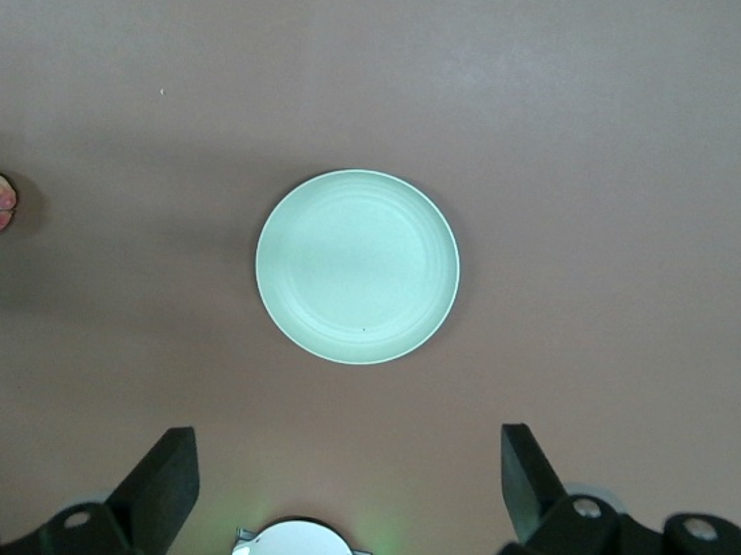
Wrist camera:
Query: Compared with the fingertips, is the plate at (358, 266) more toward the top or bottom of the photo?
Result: top
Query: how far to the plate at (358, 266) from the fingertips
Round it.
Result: 42 centimeters
